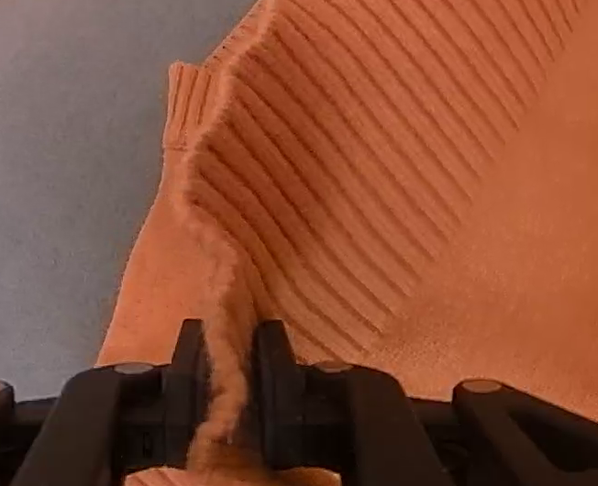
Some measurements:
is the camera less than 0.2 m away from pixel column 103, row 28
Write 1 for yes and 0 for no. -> 0
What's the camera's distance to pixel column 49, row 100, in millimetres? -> 389
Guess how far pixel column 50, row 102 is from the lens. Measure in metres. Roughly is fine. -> 0.39
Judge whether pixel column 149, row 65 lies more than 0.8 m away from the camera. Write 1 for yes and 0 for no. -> 0
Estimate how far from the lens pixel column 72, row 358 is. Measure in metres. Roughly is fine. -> 0.32
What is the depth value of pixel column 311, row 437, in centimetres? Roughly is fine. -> 10
